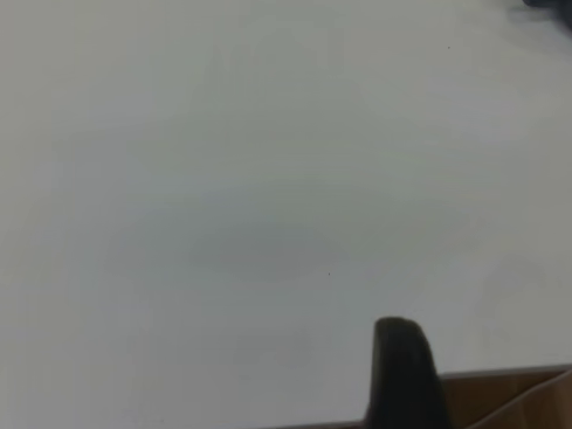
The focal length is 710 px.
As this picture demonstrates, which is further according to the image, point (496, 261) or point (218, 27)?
point (218, 27)

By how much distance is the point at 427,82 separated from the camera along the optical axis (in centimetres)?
55.8

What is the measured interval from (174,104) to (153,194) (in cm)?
7.8

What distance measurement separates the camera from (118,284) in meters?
0.49

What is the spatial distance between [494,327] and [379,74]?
0.21 m

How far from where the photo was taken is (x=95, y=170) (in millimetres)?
526

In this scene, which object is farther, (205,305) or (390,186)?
(390,186)

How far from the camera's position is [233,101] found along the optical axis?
1.809 feet

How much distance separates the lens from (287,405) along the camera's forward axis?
0.46 metres

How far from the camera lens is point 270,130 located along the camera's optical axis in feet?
1.77

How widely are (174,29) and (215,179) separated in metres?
0.14

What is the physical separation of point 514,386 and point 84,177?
3.487 feet

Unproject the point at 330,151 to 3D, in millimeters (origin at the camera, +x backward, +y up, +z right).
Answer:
(-533, 47, 33)

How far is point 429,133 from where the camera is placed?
538 mm

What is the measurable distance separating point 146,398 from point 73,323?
0.236ft

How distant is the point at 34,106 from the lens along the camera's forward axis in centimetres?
54.9

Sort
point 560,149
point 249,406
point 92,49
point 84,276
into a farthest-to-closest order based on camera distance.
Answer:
1. point 92,49
2. point 560,149
3. point 84,276
4. point 249,406

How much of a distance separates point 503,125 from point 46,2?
380 millimetres

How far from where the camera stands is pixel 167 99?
0.55m

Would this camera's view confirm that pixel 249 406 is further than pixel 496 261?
No

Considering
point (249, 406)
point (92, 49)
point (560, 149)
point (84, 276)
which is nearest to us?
point (249, 406)

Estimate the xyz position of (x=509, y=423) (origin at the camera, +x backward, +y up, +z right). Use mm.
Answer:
(-1320, -381, 406)

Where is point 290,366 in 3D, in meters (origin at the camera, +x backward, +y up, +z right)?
(-0.466, -0.099, 0.003)
